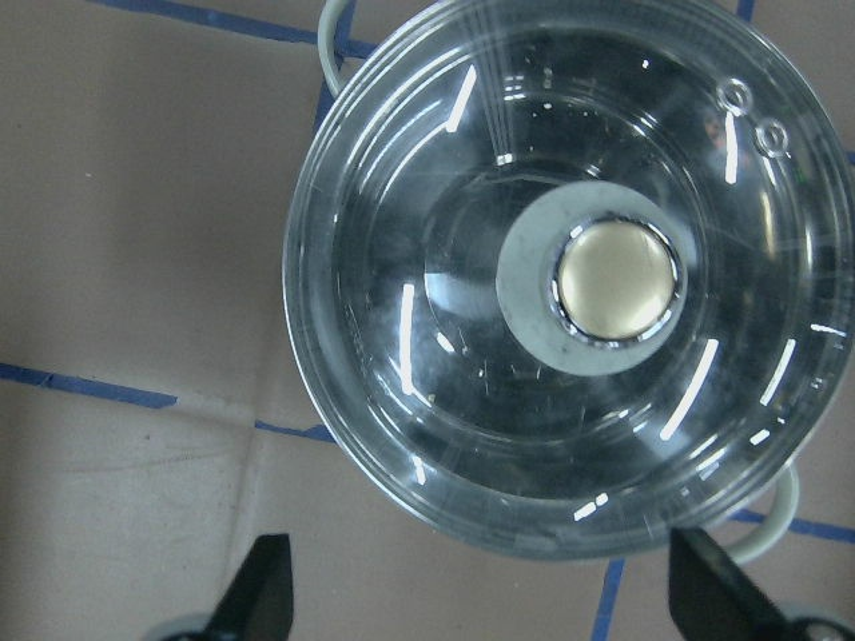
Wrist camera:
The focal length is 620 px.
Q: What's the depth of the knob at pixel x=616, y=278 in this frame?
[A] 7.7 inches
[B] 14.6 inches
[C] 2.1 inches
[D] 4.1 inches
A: [A]
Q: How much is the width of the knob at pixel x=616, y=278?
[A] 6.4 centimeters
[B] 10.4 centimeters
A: [A]
